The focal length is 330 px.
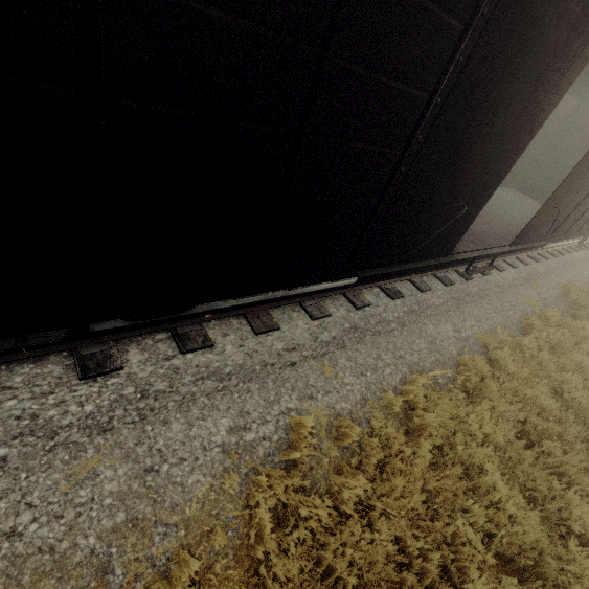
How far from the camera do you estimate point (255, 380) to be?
432 centimetres

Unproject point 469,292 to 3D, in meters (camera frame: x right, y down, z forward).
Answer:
(4.28, -0.04, 8.03)

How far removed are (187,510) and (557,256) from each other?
15221 mm

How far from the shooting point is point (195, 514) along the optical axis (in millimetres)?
3064

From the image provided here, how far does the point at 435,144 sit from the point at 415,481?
158 inches

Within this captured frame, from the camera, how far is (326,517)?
3.28m

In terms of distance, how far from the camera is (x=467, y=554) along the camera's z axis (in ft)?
13.0

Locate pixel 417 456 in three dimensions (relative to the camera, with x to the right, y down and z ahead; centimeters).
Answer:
(168, 220, 445)

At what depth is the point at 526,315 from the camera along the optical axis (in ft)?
27.8

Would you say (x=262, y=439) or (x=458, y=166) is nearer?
(x=262, y=439)

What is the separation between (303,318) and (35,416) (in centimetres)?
340

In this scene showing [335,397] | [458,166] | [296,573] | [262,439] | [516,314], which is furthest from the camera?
[516,314]

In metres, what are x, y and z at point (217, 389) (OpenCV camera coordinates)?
(-0.92, 1.14, 4.02)

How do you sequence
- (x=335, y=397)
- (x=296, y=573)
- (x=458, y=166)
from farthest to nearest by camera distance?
(x=335, y=397) → (x=458, y=166) → (x=296, y=573)

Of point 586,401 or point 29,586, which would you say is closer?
point 29,586

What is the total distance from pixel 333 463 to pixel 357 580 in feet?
3.64

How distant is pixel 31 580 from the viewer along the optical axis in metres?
2.48

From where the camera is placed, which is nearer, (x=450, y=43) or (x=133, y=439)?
(x=450, y=43)

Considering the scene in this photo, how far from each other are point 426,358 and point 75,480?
200 inches

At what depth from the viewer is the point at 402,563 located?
145 inches

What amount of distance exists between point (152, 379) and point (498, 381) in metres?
6.05

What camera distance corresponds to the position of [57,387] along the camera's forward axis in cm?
335

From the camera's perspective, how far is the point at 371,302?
6248mm
